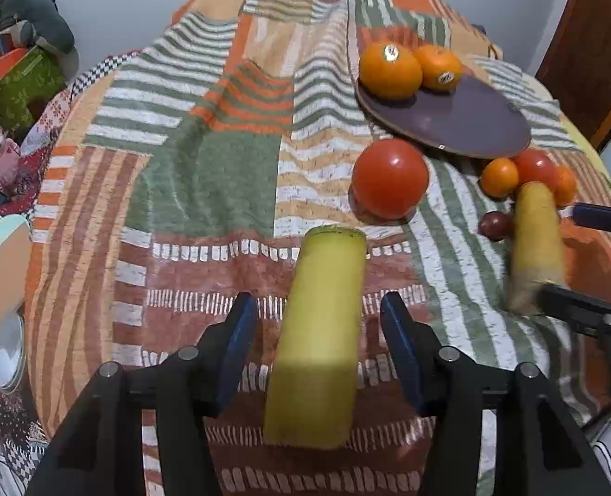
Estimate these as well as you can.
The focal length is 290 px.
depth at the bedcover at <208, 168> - 191mm
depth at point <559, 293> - 97mm
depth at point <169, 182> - 174mm
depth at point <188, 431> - 52mm
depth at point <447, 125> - 233mm
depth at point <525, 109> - 258mm
